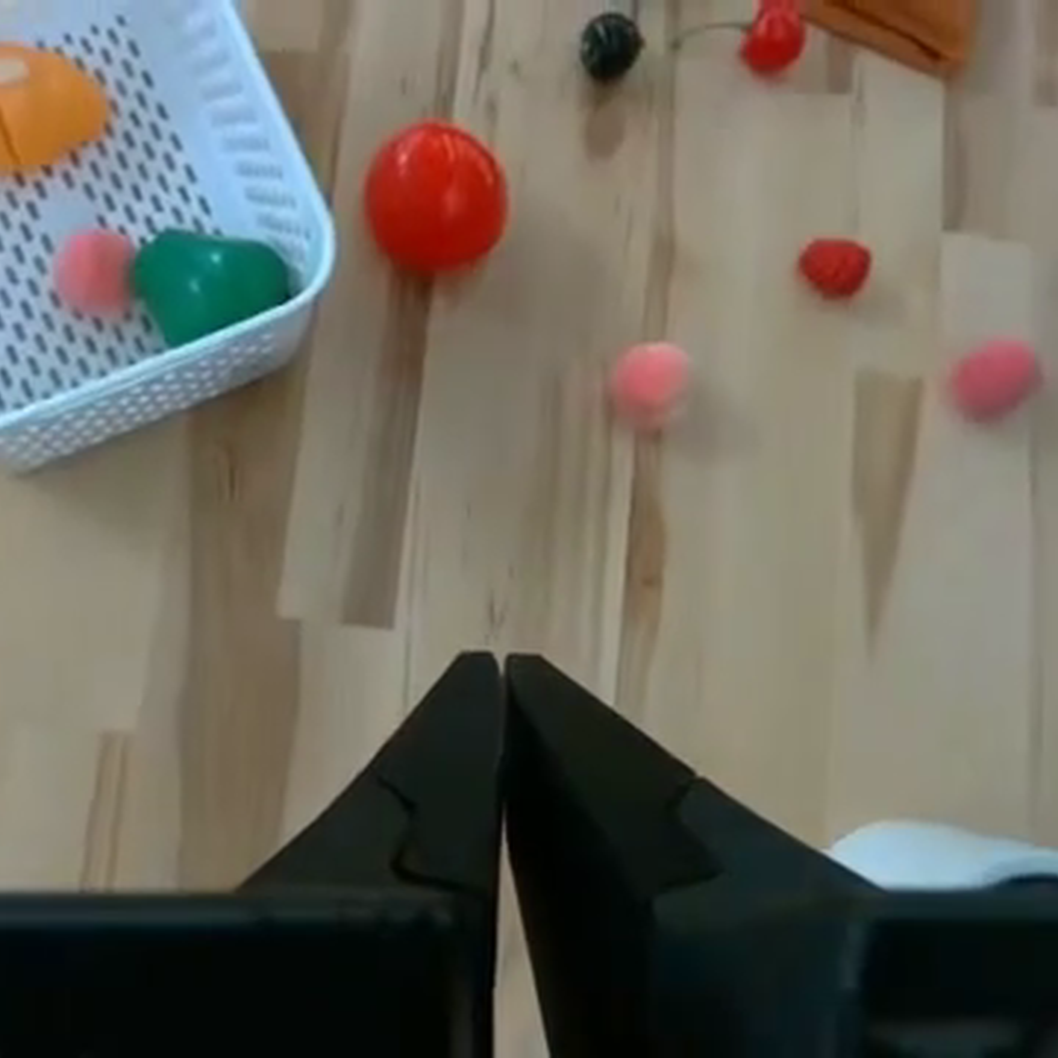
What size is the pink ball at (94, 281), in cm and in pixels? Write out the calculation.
Actual size ≈ 3.0 cm
Edge pixels: (94, 230), (94, 315)
Apparent size = 315 - 230 = 85 px
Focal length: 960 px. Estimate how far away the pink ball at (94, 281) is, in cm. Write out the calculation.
Depth = focal length * actual size / apparent size = 960 * 3.0 / 85 = 33.9 cm
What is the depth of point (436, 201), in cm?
34.8
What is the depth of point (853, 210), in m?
0.413
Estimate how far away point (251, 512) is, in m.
0.360
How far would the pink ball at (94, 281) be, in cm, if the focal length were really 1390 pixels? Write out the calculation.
Depth = focal length * actual size / apparent size = 1390 * 3.0 / 85 = 49.1 cm
